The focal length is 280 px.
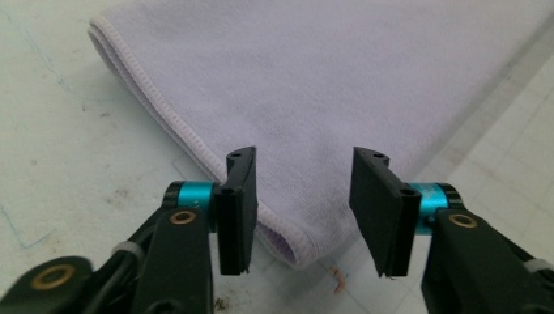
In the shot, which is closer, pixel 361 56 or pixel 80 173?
pixel 80 173

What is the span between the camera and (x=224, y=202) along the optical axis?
7.2 cm

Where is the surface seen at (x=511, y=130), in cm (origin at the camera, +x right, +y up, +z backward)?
(13.6, 1.6, -16.3)

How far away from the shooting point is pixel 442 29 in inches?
7.71

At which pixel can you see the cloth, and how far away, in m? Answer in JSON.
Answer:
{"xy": [340, 84], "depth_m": 0.164}

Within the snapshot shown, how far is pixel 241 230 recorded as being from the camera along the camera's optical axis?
0.074 m

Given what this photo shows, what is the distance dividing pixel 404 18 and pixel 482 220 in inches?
6.78

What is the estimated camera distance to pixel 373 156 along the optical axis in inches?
3.73

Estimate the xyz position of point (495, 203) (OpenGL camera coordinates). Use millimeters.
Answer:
(108, -23, -139)

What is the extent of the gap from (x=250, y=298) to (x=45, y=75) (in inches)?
7.30

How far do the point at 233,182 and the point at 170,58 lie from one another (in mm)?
115

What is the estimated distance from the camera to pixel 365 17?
192 mm

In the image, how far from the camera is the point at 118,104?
16.6 centimetres

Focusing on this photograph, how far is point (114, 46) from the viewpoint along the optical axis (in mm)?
149

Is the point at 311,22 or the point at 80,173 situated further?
the point at 311,22

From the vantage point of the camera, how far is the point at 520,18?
21.0 centimetres

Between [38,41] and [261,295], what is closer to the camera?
[261,295]

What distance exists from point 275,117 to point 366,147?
4.7cm
